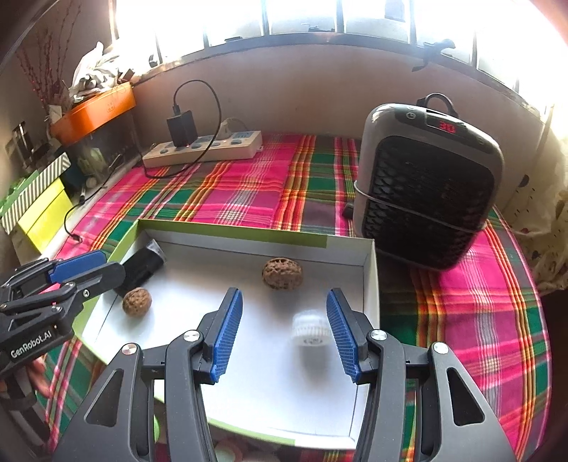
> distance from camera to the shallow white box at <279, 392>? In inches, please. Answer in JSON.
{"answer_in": 4.8}
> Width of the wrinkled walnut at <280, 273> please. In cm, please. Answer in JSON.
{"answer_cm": 3.0}
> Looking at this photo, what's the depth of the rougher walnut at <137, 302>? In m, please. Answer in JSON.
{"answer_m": 0.152}
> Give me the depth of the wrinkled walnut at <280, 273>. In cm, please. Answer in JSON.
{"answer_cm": 15.7}
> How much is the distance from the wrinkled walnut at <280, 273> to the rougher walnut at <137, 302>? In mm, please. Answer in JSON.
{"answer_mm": 127}
